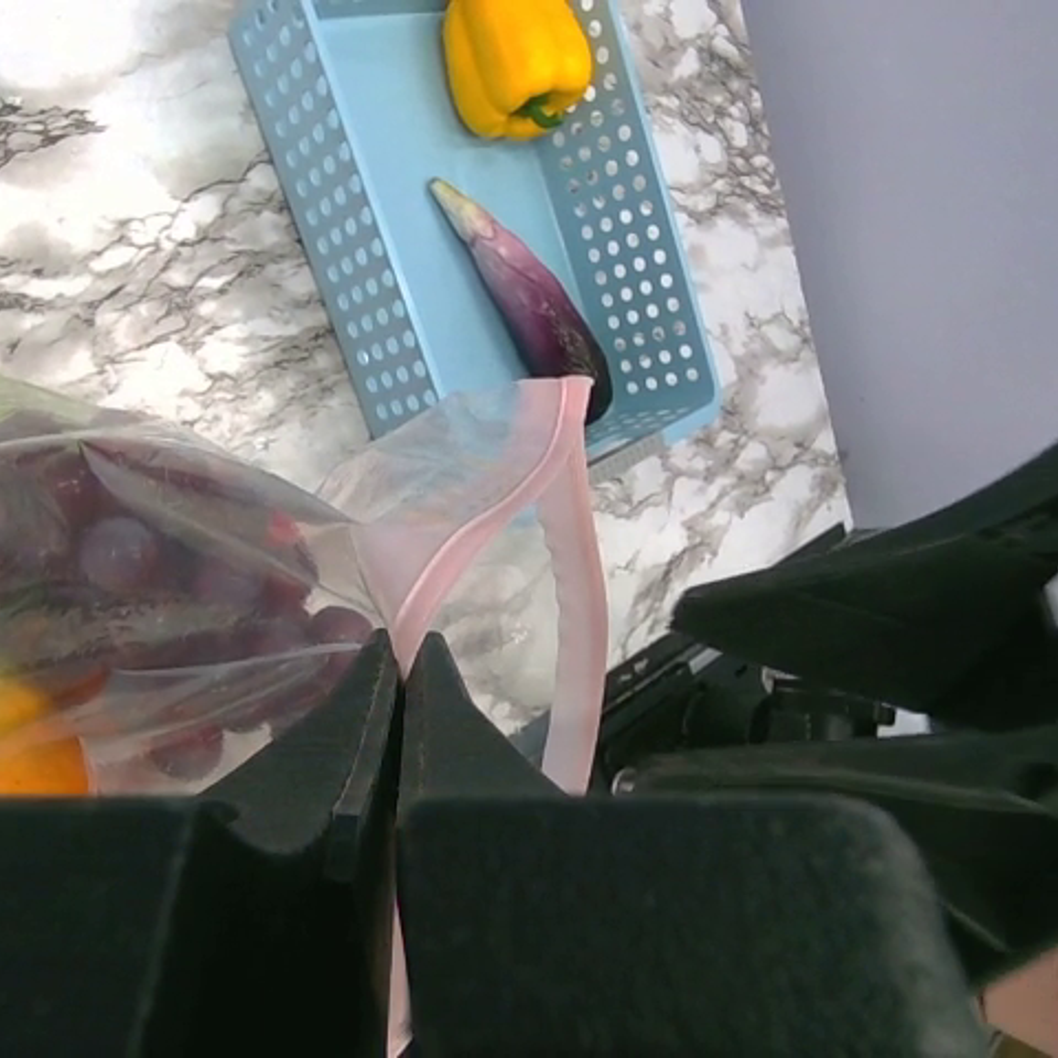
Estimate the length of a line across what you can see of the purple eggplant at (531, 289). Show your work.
Actual span ≈ 3.9 cm
Edge pixels: (498, 309), (555, 276)
Span in the image = √((555 - 498)² + (309 - 276)²) = 66 px
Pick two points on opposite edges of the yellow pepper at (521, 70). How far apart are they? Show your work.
Actual span ≈ 8.3 cm
Edge pixels: (446, 70), (591, 70)
Span in the image = 591 - 446 = 145 px
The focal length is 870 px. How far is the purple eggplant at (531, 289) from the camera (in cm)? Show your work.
Distance from the camera = focal length × actual span / span in the image = 870 × 3.9 / 66 = 51.4 cm
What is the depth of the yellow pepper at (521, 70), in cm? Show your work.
Distance from the camera = focal length × actual span / span in the image = 870 × 8.3 / 145 = 49.8 cm
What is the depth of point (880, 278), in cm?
72.4
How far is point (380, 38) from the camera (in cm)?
48.8
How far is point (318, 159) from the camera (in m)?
0.413
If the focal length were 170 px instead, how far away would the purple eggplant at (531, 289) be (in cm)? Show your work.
Distance from the camera = focal length × actual span / span in the image = 170 × 3.9 / 66 = 10.0 cm
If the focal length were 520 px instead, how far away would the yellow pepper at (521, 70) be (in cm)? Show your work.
Distance from the camera = focal length × actual span / span in the image = 520 × 8.3 / 145 = 29.8 cm
